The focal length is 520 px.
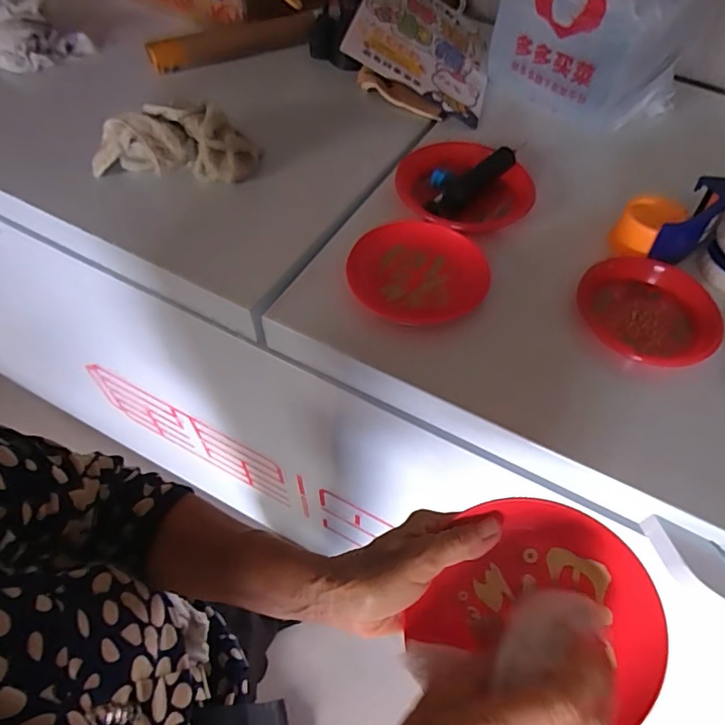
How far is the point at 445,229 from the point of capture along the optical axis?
587 millimetres

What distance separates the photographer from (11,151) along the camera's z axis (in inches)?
29.20

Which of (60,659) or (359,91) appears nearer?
(60,659)

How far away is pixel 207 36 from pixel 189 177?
33.5 cm

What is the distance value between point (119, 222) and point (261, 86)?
1.069ft

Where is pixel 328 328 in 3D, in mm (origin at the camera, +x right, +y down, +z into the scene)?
(-32, -32, 507)

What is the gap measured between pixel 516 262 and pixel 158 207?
1.406ft

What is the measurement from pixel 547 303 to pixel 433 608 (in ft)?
1.175

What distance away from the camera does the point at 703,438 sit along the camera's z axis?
1.590ft

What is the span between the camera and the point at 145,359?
3.825ft

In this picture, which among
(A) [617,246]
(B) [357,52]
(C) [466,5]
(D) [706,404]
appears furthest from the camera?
(C) [466,5]

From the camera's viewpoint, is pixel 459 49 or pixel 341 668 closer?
pixel 459 49

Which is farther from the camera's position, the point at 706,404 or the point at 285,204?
the point at 285,204

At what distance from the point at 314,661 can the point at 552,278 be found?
99.3 centimetres

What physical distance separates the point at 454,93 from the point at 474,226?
294 mm

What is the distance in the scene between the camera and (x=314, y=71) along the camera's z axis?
0.814 metres

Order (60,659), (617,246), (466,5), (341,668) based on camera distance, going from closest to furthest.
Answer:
(60,659)
(617,246)
(466,5)
(341,668)

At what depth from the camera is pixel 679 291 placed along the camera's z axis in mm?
536

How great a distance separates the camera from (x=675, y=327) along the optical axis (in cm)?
51.9

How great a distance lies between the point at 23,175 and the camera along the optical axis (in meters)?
0.660

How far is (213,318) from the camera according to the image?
0.585 meters

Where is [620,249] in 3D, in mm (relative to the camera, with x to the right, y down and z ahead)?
(295, -128, 581)

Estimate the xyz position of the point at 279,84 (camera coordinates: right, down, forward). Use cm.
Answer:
(-11.9, -40.8, 80.1)
